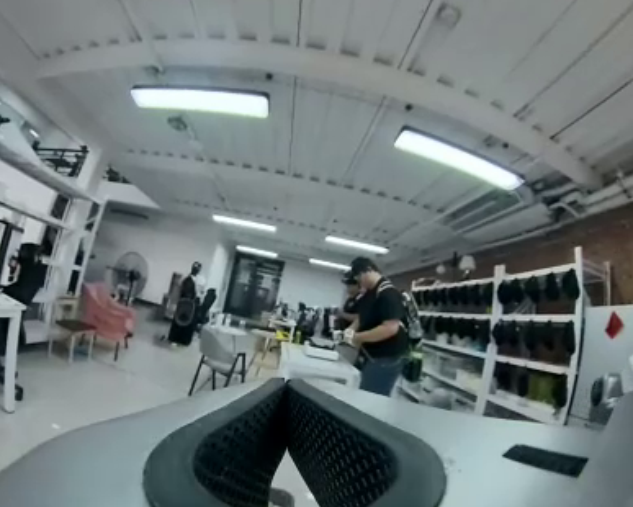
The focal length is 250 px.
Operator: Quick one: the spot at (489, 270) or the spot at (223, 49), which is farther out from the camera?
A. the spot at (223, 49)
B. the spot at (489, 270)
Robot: B
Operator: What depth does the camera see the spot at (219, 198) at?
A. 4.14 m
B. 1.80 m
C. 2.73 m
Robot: A
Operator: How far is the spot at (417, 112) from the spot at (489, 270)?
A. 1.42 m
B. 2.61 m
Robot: B
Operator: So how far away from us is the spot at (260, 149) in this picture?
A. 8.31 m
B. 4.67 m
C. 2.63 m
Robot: C
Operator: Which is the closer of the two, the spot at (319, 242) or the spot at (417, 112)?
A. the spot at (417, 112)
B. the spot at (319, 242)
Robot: A
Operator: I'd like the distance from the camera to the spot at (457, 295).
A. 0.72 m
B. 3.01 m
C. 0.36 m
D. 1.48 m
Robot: B
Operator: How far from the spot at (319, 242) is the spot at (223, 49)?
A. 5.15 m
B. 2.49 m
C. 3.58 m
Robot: C
